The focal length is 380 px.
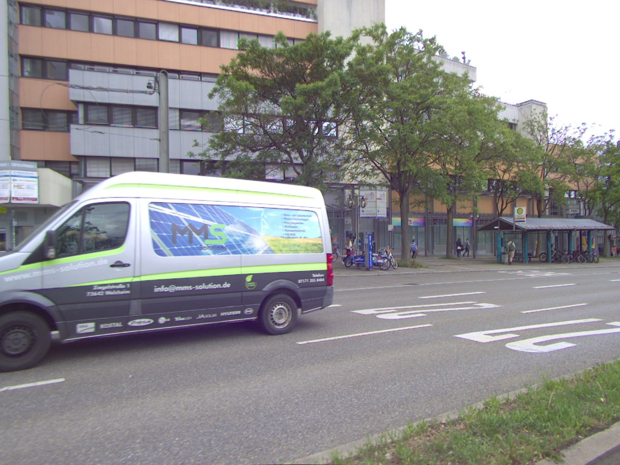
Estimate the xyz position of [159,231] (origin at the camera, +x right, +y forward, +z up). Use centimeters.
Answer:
(-224, 564, 1)

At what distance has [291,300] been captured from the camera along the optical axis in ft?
21.9

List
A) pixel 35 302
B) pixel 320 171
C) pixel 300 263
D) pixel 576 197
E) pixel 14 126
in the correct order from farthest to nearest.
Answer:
pixel 576 197
pixel 14 126
pixel 320 171
pixel 300 263
pixel 35 302

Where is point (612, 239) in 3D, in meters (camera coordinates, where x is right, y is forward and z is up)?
(37.89, 48.84, -0.86)

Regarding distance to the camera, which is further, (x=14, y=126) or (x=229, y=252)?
(x=14, y=126)

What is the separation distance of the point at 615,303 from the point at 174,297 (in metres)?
10.6

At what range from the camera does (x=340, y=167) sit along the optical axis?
27.8m

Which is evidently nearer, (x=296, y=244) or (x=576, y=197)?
(x=296, y=244)

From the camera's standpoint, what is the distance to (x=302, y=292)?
6.80 metres

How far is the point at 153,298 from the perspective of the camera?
211 inches

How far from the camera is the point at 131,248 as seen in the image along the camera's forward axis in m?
5.36

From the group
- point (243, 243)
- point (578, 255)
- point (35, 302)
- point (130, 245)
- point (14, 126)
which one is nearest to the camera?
point (35, 302)

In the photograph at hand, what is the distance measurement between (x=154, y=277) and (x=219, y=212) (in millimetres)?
1382

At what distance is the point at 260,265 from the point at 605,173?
184 feet

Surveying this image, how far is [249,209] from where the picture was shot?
6357 millimetres

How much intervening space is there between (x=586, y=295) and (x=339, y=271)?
8460 millimetres

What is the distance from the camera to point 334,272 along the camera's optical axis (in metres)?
7.25

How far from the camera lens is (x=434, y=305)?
947cm

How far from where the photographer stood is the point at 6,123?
26.0 meters

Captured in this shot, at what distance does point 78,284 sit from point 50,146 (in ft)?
98.3

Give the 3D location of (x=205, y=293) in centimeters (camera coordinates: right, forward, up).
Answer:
(-160, 577, -90)

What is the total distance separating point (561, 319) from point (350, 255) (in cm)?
436

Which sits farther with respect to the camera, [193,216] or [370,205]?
[370,205]
